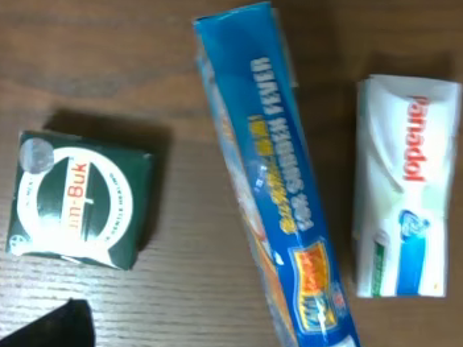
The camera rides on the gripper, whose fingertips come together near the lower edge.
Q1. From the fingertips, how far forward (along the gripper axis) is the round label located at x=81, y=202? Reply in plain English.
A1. The remaining forward travel before the fingers are even with the round label located at x=81, y=202 is 117 millimetres.

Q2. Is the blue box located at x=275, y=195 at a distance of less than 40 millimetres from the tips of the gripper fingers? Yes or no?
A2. No

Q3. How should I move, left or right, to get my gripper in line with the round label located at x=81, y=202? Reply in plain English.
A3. To reach the round label located at x=81, y=202, the hand has to go left.

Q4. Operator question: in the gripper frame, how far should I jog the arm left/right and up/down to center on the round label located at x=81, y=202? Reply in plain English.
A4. The in-plane displacement from the gripper axis to the round label located at x=81, y=202 amounts to 101 millimetres to the left and 28 millimetres down.

